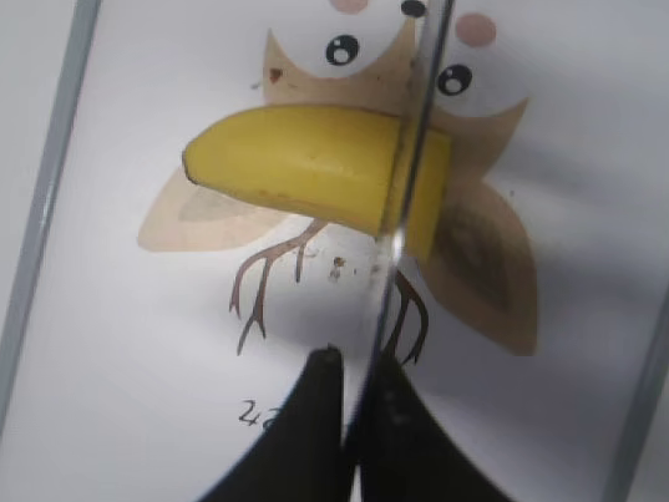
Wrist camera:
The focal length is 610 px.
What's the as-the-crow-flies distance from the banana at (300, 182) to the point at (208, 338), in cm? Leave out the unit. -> 6.8
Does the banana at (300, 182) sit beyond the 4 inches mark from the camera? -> yes
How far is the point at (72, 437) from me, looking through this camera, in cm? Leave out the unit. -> 21.8
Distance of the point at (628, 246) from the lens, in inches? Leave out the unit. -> 7.9
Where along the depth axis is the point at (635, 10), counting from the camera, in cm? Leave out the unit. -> 19.5
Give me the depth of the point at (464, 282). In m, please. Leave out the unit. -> 0.205
